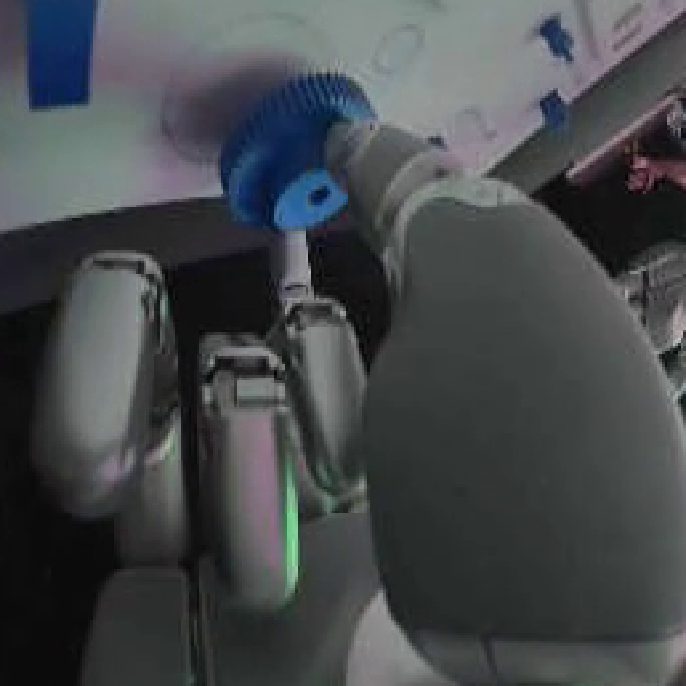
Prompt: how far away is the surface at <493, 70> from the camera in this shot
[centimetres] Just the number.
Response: 16.9

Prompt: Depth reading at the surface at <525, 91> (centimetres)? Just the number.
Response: 21.0

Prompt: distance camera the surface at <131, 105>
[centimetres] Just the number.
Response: 8.9

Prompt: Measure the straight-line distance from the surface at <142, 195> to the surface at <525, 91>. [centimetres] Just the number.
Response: 24.6

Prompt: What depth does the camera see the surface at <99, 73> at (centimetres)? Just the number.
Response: 7.4

